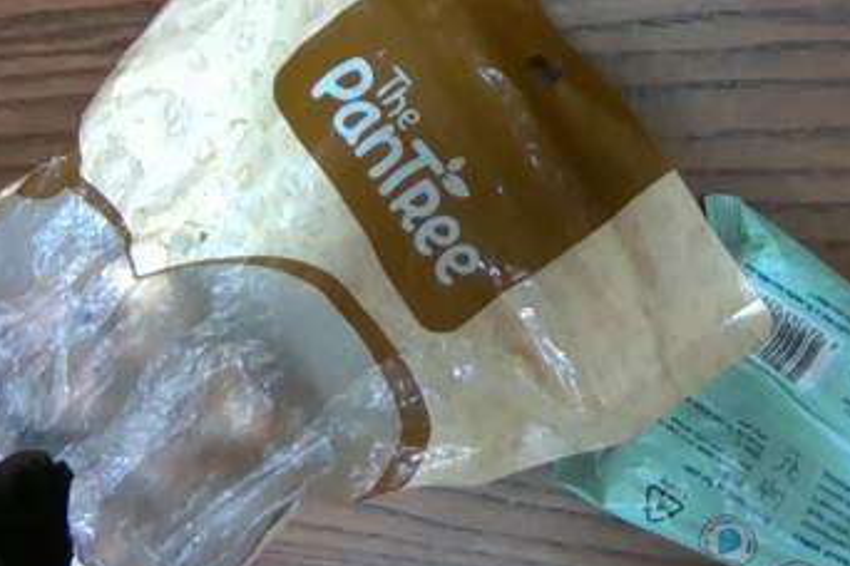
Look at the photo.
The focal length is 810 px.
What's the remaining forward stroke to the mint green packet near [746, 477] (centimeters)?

6.9cm

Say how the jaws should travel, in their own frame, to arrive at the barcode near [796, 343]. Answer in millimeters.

right 67mm, down 33mm, forward 80mm

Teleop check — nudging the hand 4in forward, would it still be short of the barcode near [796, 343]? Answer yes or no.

no

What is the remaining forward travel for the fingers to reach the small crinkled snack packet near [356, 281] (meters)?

0.076m

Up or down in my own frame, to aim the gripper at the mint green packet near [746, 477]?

down

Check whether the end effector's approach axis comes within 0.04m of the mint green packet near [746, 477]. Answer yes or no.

no

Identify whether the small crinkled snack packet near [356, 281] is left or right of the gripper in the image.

left

